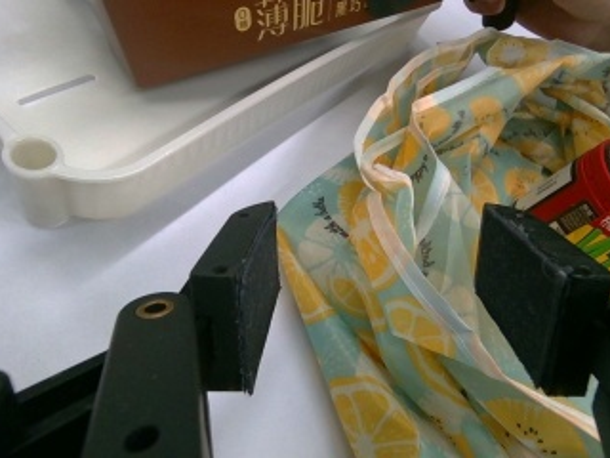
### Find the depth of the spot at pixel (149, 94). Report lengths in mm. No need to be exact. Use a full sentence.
The range from the camera to the spot at pixel (149, 94) is 214mm.

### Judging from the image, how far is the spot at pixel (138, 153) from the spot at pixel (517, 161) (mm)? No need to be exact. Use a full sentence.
The estimated distance from the spot at pixel (517, 161) to the spot at pixel (138, 153) is 269mm.

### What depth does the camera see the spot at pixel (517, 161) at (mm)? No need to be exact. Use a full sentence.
The range from the camera to the spot at pixel (517, 161) is 310mm.

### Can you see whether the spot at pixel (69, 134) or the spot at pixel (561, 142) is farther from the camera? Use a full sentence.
Comparing how far the spot at pixel (69, 134) and the spot at pixel (561, 142) are from the camera, the farther is the spot at pixel (561, 142).

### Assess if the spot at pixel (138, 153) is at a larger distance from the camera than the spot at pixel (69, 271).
yes

